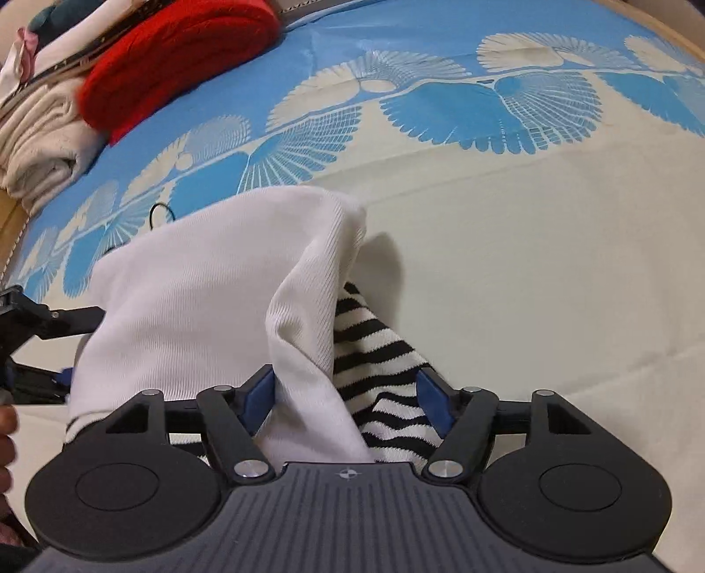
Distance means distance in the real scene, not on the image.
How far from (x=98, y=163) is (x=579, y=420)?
107.0cm

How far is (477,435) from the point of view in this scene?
6.8 centimetres

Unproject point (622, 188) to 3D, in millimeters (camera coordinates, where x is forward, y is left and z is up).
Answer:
(185, -219, 86)

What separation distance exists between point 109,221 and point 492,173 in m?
0.560

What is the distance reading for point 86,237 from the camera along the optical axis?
17.83 inches

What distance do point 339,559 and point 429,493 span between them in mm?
21

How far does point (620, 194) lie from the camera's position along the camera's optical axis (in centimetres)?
18.4

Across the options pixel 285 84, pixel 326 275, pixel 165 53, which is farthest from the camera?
pixel 165 53

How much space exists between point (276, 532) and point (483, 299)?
0.178m

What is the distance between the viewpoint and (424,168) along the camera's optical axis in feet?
0.838

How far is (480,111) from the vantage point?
0.892 ft

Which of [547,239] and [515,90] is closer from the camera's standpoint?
[547,239]

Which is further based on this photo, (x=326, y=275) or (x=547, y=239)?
(x=547, y=239)

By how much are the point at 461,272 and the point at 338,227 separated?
0.090m

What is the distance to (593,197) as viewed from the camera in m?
0.192

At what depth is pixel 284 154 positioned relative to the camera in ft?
1.089

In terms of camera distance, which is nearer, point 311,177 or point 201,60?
point 311,177

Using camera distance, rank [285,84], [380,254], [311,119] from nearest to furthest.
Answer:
[380,254]
[311,119]
[285,84]

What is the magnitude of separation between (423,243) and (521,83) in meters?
0.257

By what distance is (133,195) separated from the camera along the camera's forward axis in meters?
0.444

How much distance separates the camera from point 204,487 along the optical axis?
4.8 centimetres

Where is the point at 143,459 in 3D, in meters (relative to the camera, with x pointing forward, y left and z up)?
(0.051, 0.042, -0.033)

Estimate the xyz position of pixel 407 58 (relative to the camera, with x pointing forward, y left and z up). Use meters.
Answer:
(0.369, -0.082, 0.332)
